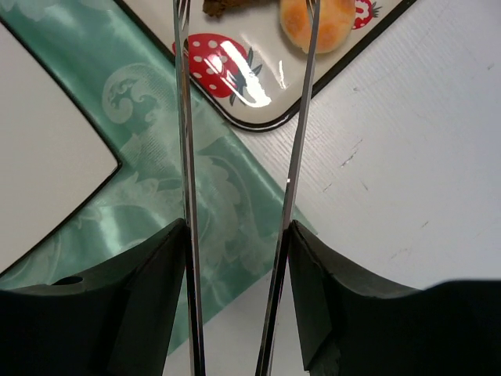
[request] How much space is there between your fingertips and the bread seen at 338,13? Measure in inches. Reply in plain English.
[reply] 8.4 inches.
